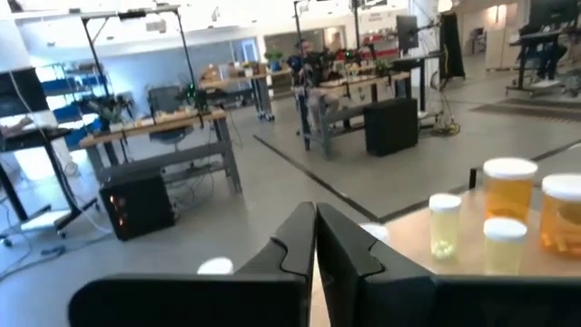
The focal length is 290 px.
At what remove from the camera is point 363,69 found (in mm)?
3402

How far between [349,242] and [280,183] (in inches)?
111.47

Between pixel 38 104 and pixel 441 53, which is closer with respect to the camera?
pixel 38 104

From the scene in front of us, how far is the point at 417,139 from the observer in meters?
3.289

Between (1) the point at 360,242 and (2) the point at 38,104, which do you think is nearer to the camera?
(1) the point at 360,242

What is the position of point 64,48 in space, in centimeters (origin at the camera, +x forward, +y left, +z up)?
(413.3, 324.6, 166.6)

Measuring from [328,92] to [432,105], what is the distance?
1.736 meters

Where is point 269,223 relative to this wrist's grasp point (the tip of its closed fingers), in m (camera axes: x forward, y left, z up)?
(2.151, 0.188, -0.427)

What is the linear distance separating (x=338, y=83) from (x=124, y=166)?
2.301m

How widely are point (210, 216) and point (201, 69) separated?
9.782 feet

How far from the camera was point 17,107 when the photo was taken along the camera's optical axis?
2320 mm

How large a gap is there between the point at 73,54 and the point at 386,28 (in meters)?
4.583

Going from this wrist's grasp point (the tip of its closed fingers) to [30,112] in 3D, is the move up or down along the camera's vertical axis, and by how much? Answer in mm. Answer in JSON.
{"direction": "up", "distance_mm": 456}

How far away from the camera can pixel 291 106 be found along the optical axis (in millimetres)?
5199

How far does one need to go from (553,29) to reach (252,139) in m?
4.337

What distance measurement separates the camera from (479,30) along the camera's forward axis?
4.677 m

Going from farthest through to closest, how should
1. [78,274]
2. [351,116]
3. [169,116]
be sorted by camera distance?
[351,116] > [169,116] > [78,274]

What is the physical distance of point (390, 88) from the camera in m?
3.727

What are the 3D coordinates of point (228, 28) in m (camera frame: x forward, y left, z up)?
(4.585, 1.003, 2.149)

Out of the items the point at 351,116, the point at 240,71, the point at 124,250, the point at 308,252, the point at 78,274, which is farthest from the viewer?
the point at 240,71

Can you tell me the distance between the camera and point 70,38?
4130 millimetres

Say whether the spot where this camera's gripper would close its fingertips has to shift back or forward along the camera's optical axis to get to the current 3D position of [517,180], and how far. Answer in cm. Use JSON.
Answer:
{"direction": "forward", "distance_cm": 17.3}

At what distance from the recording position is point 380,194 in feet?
7.849

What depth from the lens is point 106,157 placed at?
2.835 m

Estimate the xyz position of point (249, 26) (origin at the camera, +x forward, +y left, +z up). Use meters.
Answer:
(4.648, 0.685, 2.206)

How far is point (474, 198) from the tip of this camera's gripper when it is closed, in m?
0.341

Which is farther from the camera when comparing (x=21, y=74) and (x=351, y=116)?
(x=351, y=116)
